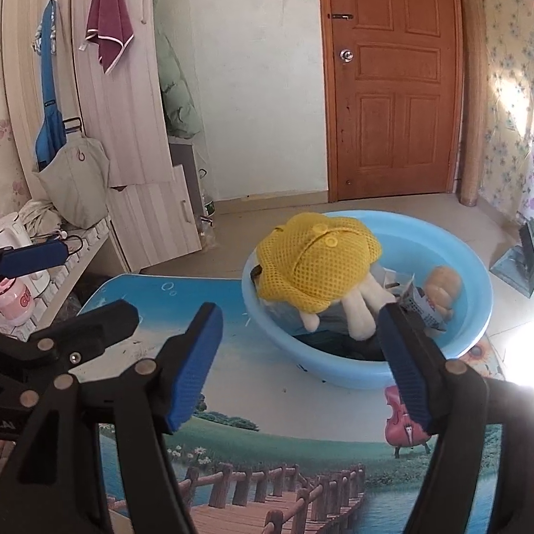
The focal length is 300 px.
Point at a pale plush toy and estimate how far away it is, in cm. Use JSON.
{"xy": [316, 261], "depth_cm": 22.7}
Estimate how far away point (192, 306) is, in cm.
38.7
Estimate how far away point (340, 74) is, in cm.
147.4
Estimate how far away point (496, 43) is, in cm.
118.9
